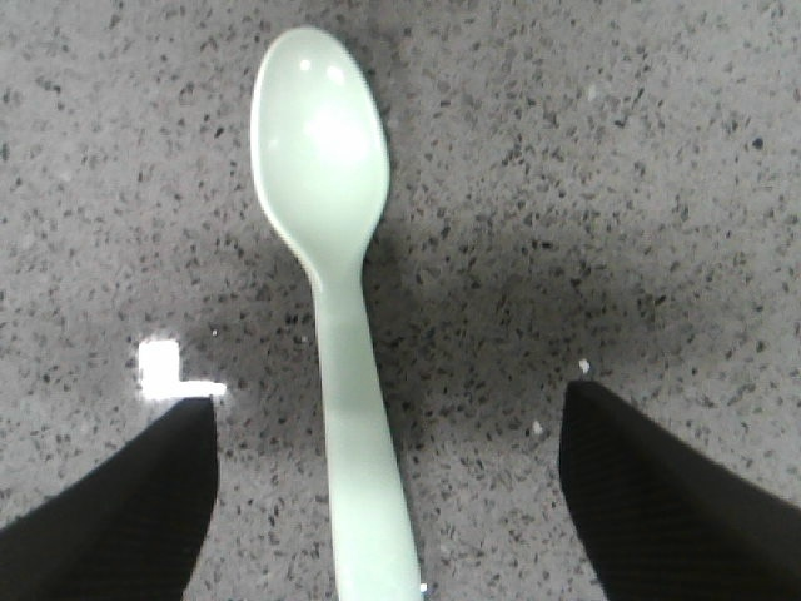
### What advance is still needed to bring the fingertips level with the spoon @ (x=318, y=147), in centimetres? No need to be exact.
5 centimeters

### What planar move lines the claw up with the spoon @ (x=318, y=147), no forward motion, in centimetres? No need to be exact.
Left 2 centimeters, up 5 centimeters

